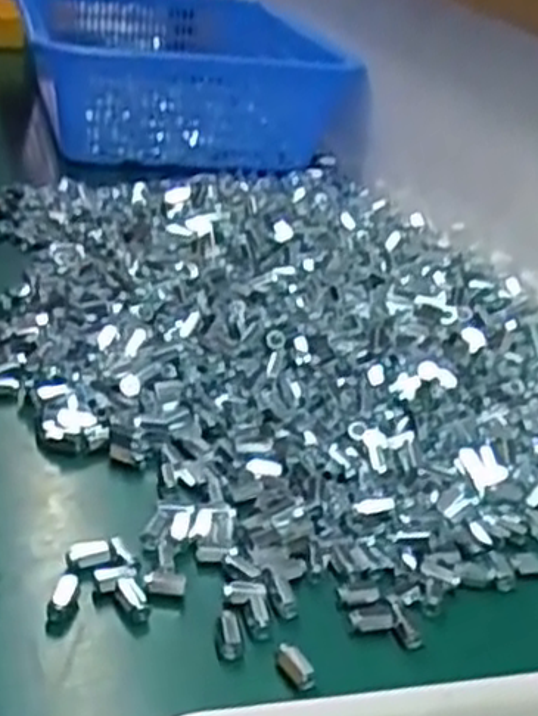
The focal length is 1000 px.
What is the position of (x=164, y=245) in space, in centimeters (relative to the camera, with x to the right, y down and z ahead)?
(-7.9, -8.4, 74.9)

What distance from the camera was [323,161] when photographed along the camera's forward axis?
3.836ft

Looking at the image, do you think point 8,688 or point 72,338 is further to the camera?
point 72,338

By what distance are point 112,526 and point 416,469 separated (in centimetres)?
18.7

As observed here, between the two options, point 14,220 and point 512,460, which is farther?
point 14,220

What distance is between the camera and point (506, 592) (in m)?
0.544

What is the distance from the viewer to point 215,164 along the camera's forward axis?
113.8 cm

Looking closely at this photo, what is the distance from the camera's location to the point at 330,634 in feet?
1.618

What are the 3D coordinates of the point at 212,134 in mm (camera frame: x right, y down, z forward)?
(-64, -248, 1129)

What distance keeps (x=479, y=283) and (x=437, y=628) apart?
1.122 feet

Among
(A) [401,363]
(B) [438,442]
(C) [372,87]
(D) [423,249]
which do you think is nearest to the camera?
(B) [438,442]

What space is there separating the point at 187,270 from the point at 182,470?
19.5 centimetres

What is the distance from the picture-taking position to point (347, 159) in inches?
46.51

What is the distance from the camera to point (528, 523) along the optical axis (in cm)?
58.9

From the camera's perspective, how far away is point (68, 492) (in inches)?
22.37

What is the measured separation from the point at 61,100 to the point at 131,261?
0.467 m

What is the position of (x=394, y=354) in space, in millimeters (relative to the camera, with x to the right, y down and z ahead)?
(86, -2, 702)

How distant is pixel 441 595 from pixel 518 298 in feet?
1.031

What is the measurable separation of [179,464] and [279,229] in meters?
0.296

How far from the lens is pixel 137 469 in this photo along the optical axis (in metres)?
0.593

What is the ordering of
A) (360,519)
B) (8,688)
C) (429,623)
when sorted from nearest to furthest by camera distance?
(8,688), (429,623), (360,519)

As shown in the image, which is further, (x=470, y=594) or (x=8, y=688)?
(x=470, y=594)

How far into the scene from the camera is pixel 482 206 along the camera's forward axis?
89.7 cm
